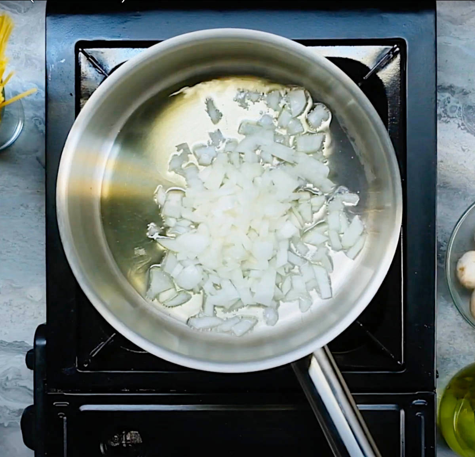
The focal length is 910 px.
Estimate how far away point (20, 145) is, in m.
0.717
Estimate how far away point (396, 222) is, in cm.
61.0
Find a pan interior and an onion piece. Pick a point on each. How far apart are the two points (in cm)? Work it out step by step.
Pan interior: pixel (141, 164), depth ≈ 66.7 cm
Onion piece: pixel (322, 281), depth ≈ 65.2 cm
Gap in the image plane ≈ 15.5 cm
Depth gap = 66.7 - 65.2 = 1.5 cm
Total distance = √(gap in the image plane² + depth gap²) = √(15.5² + 1.5²) = 15.6 cm
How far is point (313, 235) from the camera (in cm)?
65.4
